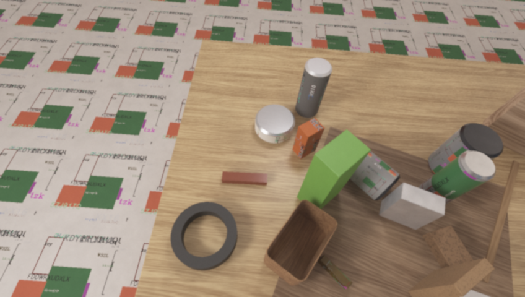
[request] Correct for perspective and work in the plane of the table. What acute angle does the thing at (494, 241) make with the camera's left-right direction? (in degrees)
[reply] 53 degrees
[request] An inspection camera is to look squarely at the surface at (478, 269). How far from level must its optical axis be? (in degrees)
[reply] 89 degrees
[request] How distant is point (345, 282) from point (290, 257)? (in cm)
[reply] 9 cm
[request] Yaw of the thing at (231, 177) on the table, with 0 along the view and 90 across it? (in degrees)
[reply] 87 degrees
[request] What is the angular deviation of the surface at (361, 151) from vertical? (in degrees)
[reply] 90 degrees
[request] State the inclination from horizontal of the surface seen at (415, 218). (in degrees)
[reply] 90 degrees
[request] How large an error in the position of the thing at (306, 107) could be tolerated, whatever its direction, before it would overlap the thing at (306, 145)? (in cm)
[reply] 6 cm
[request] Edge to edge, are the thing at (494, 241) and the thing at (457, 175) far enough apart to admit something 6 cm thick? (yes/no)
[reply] Yes
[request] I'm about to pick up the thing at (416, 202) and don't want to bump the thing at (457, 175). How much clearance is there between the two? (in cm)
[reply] 3 cm
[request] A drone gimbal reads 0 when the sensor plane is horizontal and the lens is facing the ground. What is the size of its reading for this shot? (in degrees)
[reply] 31 degrees
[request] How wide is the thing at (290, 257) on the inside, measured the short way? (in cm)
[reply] 7 cm
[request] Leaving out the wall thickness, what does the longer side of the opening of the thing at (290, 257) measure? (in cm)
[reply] 11 cm
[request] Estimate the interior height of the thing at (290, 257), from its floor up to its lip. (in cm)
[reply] 7 cm
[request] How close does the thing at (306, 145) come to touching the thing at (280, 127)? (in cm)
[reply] 2 cm
